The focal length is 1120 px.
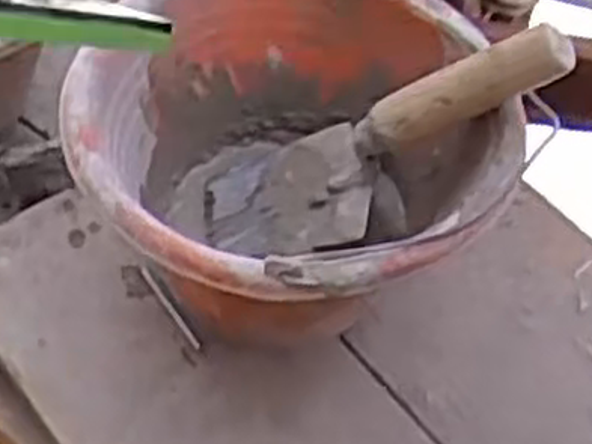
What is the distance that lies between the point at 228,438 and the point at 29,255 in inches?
7.34

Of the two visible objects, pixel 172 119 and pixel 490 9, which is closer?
pixel 172 119

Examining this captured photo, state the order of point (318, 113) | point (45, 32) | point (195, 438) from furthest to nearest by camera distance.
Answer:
point (318, 113) → point (195, 438) → point (45, 32)

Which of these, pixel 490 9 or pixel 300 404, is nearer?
pixel 300 404

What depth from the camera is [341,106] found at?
2.553ft

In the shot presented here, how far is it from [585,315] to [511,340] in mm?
54

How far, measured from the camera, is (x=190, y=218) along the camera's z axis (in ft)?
2.51

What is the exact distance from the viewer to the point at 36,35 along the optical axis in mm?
412

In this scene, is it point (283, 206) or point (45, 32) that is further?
point (283, 206)

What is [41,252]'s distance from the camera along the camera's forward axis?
75.9cm

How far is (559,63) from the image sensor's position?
63.2 centimetres

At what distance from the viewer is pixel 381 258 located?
0.58 meters

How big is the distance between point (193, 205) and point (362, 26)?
0.17m

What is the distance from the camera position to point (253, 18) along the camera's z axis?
2.357 ft

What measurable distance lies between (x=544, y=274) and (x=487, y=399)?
0.10 meters

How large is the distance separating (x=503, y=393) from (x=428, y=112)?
0.20 metres

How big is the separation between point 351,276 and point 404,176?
0.19 meters

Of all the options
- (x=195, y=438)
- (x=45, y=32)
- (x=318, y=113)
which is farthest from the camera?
(x=318, y=113)

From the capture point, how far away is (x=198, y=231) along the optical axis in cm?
76.4

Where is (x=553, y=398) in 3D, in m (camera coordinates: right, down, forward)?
(0.165, 0.112, 0.730)

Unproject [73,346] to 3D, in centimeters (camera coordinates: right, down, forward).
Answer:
(-14.3, 7.9, 72.5)

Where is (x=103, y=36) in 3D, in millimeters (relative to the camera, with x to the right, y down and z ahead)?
(-76, -73, 433)

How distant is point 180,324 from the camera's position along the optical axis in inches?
28.98
